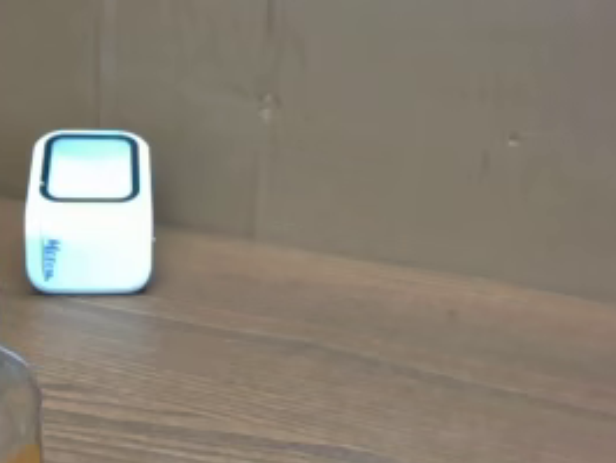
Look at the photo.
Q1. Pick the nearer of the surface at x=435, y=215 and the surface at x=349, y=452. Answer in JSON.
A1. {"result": "surface at x=349, y=452"}

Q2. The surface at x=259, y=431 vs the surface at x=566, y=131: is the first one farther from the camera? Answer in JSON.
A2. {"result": false}

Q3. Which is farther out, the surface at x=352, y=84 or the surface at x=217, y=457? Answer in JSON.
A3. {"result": "surface at x=352, y=84"}

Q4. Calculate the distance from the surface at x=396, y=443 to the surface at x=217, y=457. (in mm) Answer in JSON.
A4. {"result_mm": 100}

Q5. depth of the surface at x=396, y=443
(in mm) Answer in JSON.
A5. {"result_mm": 417}

